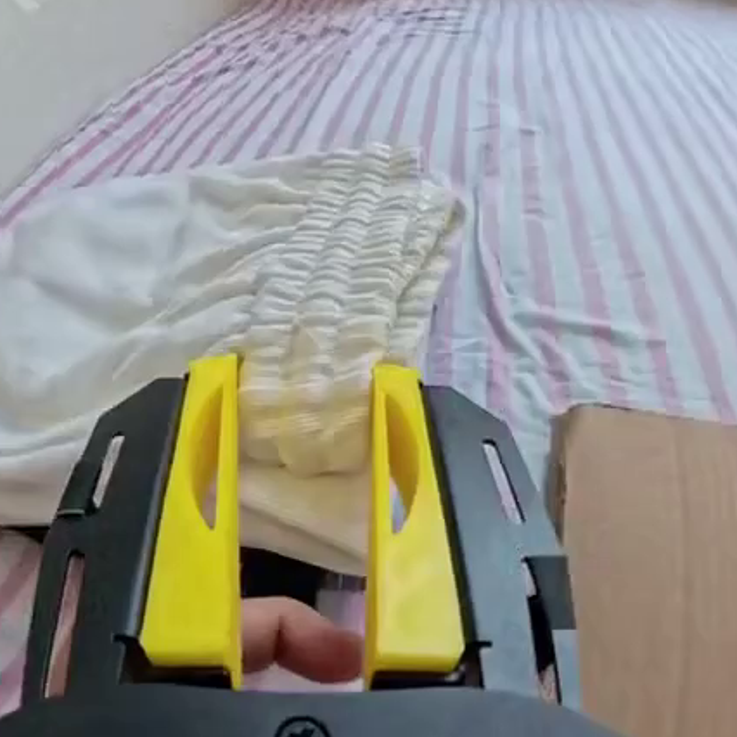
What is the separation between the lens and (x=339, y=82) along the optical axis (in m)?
0.728

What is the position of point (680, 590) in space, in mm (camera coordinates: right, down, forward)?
(190, 129, 244)

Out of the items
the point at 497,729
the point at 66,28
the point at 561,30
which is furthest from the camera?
the point at 561,30

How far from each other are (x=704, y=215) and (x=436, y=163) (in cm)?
31.3

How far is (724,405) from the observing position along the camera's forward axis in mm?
320

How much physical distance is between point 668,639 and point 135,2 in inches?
49.44

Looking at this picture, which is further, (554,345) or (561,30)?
(561,30)

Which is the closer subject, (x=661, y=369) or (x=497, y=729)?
(x=497, y=729)

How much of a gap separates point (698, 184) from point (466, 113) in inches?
12.48

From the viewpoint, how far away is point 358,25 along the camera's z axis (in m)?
0.911

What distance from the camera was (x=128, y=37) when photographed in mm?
780

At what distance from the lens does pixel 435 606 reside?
0.230 ft

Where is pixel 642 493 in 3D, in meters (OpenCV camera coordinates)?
(0.177, 0.078, 0.284)

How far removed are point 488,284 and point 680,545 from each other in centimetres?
25.9

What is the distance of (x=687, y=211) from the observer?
1.523 feet

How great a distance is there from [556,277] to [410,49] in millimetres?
639

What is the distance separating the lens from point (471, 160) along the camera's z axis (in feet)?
1.797

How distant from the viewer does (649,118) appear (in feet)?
1.932

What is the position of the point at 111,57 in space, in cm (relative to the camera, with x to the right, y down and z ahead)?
(-48.1, -61.5, 74.9)

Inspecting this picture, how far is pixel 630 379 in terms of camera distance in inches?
13.55

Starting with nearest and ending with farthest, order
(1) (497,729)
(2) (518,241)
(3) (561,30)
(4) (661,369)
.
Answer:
1. (1) (497,729)
2. (4) (661,369)
3. (2) (518,241)
4. (3) (561,30)

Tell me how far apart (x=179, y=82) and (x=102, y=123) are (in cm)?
18.5

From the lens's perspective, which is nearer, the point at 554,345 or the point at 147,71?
the point at 554,345
